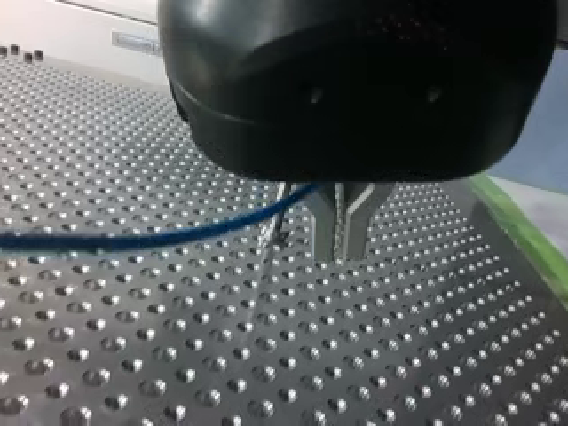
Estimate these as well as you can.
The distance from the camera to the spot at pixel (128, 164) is 41.0 centimetres.
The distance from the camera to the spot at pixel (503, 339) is 29.5 centimetres.
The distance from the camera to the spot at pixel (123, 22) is 112.1 centimetres.
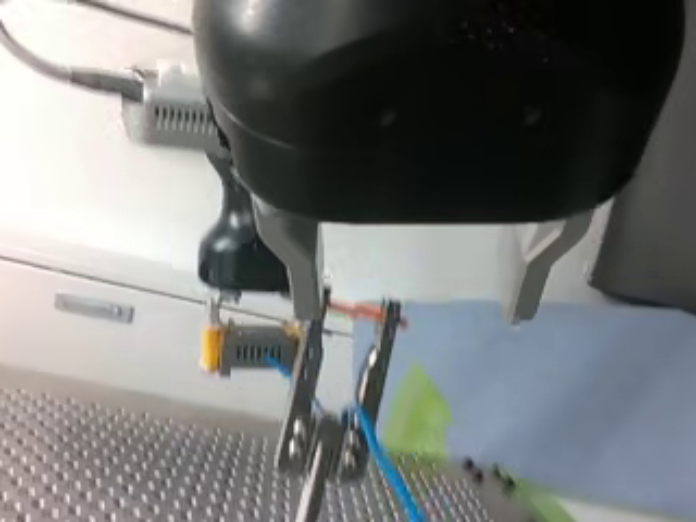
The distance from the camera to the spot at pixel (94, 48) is 121.9 centimetres.
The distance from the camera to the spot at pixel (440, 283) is 128.3 centimetres.
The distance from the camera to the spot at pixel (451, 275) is 128.5 centimetres.
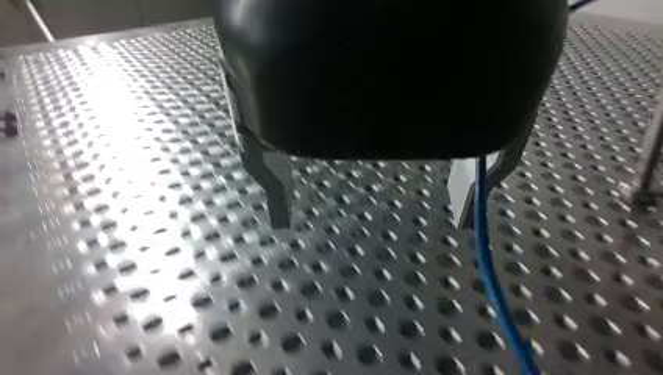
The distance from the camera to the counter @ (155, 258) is 22.1 centimetres.
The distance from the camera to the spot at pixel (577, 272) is 20.6 centimetres.
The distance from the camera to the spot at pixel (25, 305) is 19.2 centimetres.
